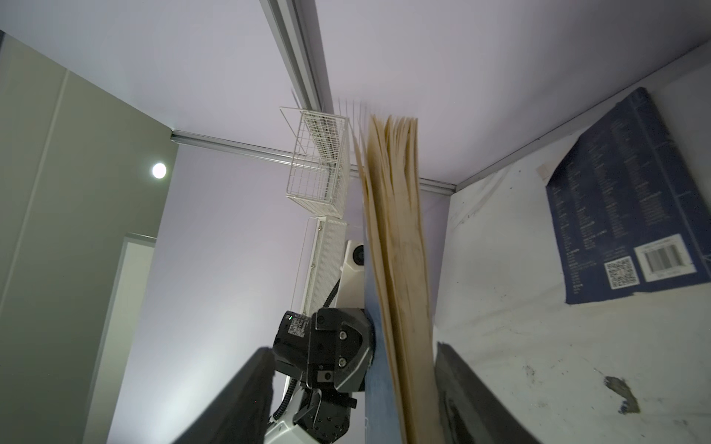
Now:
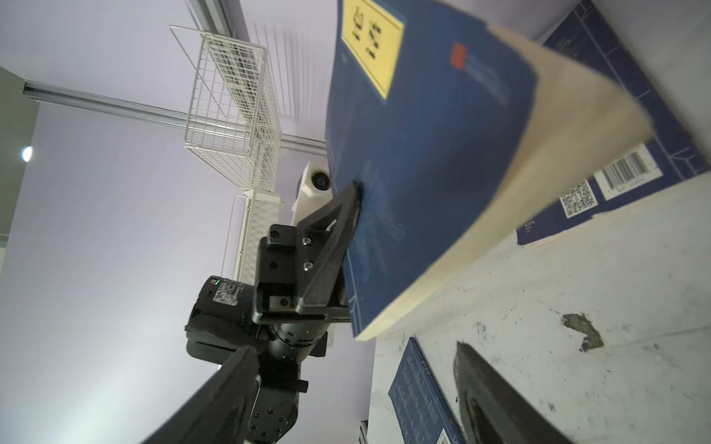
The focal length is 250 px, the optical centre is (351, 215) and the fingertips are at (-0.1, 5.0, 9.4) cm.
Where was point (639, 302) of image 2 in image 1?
[673, 380]
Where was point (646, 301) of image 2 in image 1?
[679, 380]
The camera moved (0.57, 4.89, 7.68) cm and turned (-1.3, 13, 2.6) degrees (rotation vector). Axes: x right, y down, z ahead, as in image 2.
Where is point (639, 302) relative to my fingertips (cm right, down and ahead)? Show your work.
Match in image 1: (673, 380)
Lens distortion: small
With the camera's turn undone = (673, 380) rotated by (1.3, -13, -2.6) degrees = (557, 328)
Disparity in x = 557 - 639 = -82 px
Pixels from centre = 557 - 351 = 206 px
Depth = (focal length * move right - pixels from centre * move ahead) / disparity = (250 * 0.57 - 206 * 7.68) / (-82) = (142.5 - 1582.08) / (-82) = -1439.58 / (-82) = 17.6 cm
Right of the camera ~ 20.3 cm
Down from the camera ~ 5.7 cm
From the fingertips = (right, down, depth) - fingertips = (20.3, 5.7, 17.6) - (-0.1, 5.0, 9.4) = (20.4, 0.7, 8.2) cm
Would the fingertips close on that exact spot? no
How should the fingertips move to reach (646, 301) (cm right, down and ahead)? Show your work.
Match in image 1: (679, 380)
Lens distortion: small
With the camera's turn undone = (679, 380) rotated by (1.3, -13, -2.6) degrees = (561, 328)
Disparity in x = 561 - 646 = -85 px
Pixels from centre = 561 - 351 = 210 px
Depth = (focal length * move right - pixels from centre * move ahead) / disparity = (250 * 0.57 - 210 * 7.68) / (-85) = (142.5 - 1612.8) / (-85) = -1470.3 / (-85) = 17.3 cm
Right of the camera ~ 20.4 cm
Down from the camera ~ 5.6 cm
From the fingertips = (right, down, depth) - fingertips = (20.4, 5.6, 17.3) - (-0.1, 5.0, 9.4) = (20.5, 0.6, 7.9) cm
Would the fingertips close on that exact spot? no
